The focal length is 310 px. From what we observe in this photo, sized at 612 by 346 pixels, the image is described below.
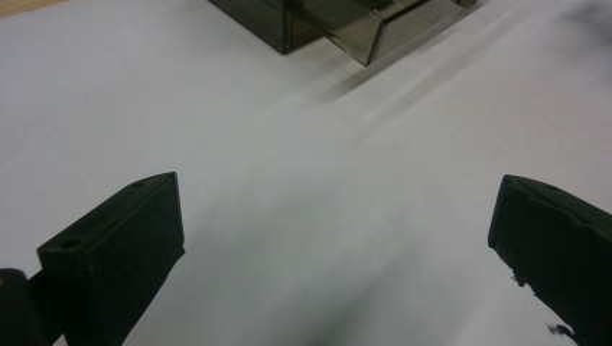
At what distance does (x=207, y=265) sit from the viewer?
0.492 ft

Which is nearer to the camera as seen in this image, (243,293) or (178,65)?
(243,293)

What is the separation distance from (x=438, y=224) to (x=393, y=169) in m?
0.041

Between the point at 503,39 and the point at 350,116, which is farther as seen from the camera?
the point at 503,39

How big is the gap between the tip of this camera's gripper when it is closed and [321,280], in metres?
0.056

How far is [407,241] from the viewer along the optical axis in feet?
0.534

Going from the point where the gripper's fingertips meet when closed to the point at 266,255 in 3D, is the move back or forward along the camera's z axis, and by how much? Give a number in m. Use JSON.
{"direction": "forward", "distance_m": 0.041}

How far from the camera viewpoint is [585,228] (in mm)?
63

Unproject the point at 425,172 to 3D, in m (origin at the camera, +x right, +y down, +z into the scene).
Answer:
(0.072, -0.001, 0.189)

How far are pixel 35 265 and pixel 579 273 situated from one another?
0.201m

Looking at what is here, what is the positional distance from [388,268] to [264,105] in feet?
0.427

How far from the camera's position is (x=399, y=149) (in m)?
0.199

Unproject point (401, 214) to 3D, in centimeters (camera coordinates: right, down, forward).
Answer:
(5.3, 2.2, 17.2)

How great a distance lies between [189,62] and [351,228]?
0.173m

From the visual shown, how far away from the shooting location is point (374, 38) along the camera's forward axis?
0.180 m

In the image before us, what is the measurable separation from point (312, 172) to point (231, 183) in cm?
4.7

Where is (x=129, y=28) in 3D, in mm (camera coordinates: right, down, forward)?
(-146, -120, 256)

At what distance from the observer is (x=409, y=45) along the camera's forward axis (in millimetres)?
267

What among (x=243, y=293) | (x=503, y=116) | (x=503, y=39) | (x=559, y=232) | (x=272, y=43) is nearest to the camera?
(x=559, y=232)

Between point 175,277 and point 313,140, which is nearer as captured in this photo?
point 175,277

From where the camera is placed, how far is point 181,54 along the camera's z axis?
0.240 metres

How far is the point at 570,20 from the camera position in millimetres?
308

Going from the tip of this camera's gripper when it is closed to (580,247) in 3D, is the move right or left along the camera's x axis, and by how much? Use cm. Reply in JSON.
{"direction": "right", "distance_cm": 4.7}

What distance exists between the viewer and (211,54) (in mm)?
243

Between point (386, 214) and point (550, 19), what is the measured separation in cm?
29.9

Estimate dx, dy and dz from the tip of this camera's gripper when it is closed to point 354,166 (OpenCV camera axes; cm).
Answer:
(1.9, -1.2, 7.5)

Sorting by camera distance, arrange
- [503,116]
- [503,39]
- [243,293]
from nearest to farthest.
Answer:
[243,293], [503,116], [503,39]
